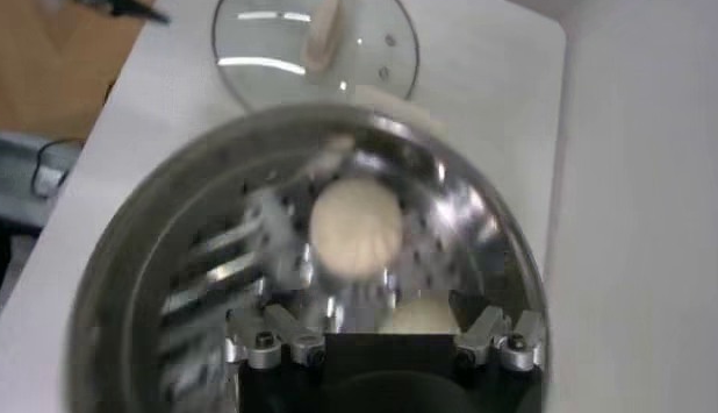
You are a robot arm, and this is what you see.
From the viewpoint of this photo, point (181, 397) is 0.268 meters away.
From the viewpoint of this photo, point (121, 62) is 1.209 meters away.
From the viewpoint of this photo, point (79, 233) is 0.419 meters away.
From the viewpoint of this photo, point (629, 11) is 0.537 meters away.
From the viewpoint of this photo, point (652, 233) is 0.400 meters away.
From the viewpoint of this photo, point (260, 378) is 0.137 meters away.
